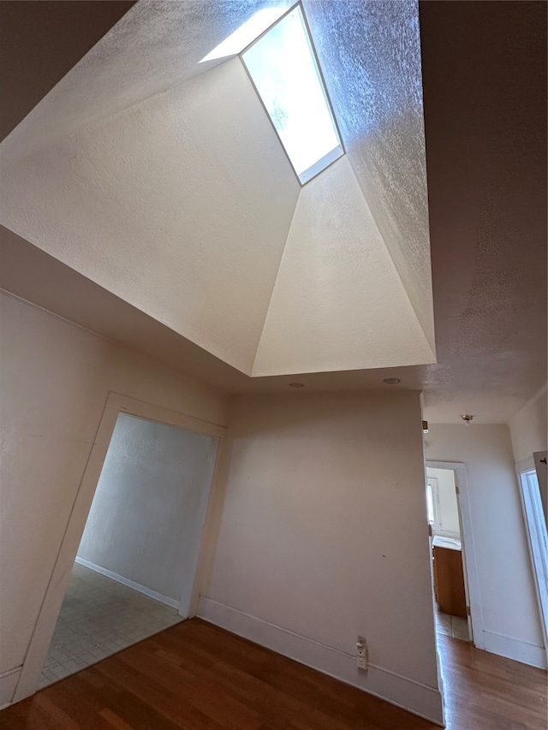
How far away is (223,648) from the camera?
2.54 meters

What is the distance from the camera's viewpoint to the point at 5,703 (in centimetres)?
174

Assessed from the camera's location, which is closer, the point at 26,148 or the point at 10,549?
the point at 26,148

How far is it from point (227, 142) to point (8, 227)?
4.15 ft

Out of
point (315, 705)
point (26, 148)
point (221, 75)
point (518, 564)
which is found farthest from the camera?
point (518, 564)

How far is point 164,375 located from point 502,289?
2622mm

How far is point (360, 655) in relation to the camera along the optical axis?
7.47ft

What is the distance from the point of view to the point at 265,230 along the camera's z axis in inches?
89.0

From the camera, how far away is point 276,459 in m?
3.16

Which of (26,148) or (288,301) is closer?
(26,148)

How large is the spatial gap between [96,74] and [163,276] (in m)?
1.02

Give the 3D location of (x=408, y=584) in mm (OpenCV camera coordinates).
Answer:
(1043, 1702, 2318)

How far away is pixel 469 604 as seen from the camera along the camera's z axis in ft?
10.7

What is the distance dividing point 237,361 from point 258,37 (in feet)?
6.82

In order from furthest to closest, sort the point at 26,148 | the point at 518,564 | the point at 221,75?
the point at 518,564 → the point at 221,75 → the point at 26,148

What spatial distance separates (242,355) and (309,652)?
2519 millimetres

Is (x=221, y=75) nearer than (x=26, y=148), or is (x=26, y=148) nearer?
(x=26, y=148)

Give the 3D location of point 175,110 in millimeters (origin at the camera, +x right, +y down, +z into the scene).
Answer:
(-512, -1318, 1553)

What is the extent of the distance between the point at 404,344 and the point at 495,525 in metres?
2.69

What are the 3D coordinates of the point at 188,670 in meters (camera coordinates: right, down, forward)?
(-0.63, 2.27, 2.23)

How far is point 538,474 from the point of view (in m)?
2.30

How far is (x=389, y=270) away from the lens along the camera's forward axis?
2154 millimetres

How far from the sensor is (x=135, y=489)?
155 inches
